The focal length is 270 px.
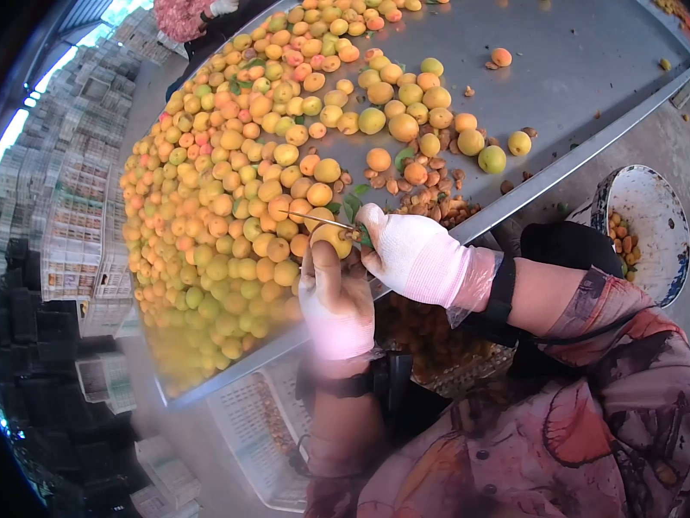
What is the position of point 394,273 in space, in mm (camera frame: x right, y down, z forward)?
(44, 13, 238)

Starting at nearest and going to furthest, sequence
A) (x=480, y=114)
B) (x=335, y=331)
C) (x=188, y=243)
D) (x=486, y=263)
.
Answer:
(x=486, y=263), (x=335, y=331), (x=480, y=114), (x=188, y=243)

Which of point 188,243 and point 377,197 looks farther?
point 188,243

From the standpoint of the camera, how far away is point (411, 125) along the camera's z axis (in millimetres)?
372

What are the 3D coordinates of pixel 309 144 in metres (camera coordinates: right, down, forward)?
(-0.075, -0.227, 0.494)

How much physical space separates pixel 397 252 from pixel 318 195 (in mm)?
228

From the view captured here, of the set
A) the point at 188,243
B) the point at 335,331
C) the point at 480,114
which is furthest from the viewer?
the point at 188,243

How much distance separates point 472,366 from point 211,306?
587 millimetres

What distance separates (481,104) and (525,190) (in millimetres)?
196

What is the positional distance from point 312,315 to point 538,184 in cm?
33.1

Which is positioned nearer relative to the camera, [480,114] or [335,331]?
[335,331]

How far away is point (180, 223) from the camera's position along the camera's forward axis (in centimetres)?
52.7

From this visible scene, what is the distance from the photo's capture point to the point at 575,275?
0.600 ft

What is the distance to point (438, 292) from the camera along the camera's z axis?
0.234 meters

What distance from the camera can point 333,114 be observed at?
0.433 metres

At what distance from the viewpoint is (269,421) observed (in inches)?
32.95

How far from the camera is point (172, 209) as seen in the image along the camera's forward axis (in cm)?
55.8

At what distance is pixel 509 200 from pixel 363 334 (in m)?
0.252

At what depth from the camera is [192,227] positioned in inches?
19.65

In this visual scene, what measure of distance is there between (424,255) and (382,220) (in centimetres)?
5.0

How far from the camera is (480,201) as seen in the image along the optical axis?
1.153 ft

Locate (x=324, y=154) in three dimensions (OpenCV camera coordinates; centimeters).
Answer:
(-4.3, -20.3, 49.1)

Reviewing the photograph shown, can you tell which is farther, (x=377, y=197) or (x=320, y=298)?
(x=377, y=197)
